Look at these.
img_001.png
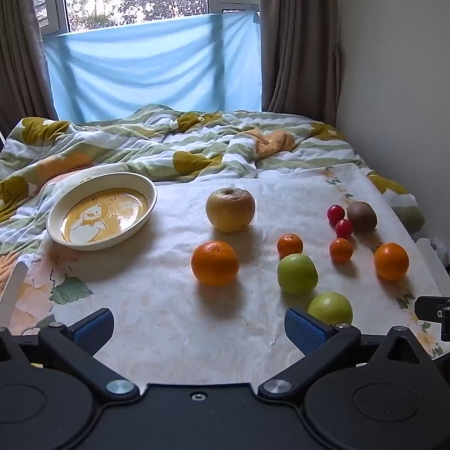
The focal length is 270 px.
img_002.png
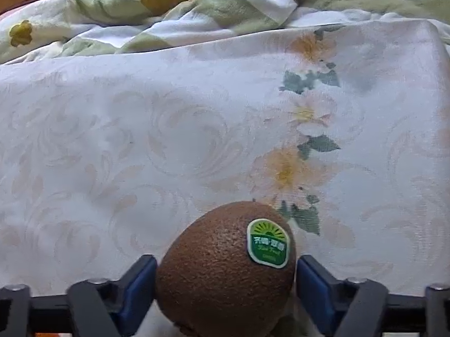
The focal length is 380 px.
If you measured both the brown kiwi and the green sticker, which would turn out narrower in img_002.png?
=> The green sticker
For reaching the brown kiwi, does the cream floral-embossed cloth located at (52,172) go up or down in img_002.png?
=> Down
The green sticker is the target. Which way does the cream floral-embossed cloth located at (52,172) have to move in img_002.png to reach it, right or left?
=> Right
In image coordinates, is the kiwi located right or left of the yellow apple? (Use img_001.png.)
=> Right
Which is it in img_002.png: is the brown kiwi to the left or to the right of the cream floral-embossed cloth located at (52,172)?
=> Right
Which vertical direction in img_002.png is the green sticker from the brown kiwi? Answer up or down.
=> Up
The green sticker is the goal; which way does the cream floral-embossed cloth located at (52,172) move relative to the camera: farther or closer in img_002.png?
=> Closer
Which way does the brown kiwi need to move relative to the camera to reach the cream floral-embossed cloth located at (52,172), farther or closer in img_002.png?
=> Farther
